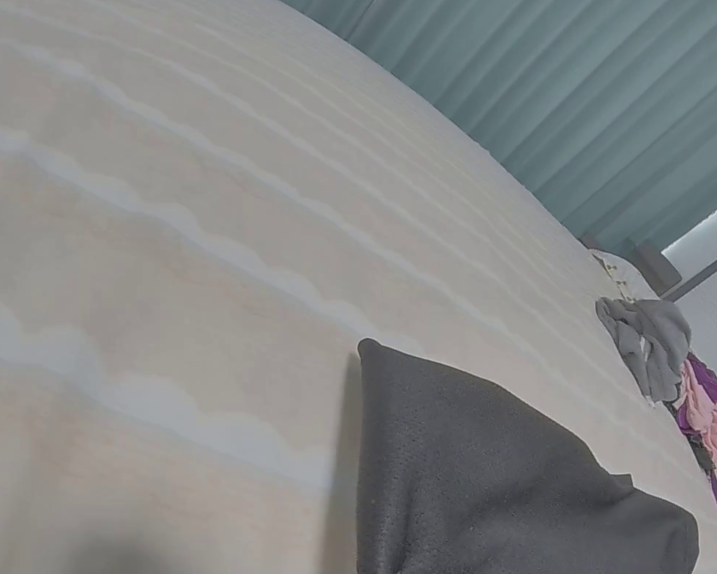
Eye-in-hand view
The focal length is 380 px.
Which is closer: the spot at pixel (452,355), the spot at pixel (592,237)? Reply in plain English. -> It looks like the spot at pixel (452,355) is nearer.
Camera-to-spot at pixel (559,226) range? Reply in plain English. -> About 113.8 cm.
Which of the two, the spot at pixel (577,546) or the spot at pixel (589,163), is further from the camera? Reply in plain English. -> It's the spot at pixel (589,163).
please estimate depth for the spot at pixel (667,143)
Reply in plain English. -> Roughly 136.3 cm.
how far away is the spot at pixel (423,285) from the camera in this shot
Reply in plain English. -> It's 23.8 cm away.
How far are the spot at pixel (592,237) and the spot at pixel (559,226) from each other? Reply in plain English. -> Around 77.6 cm, point to point.
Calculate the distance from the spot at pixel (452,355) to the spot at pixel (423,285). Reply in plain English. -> I'd say 5.4 cm.
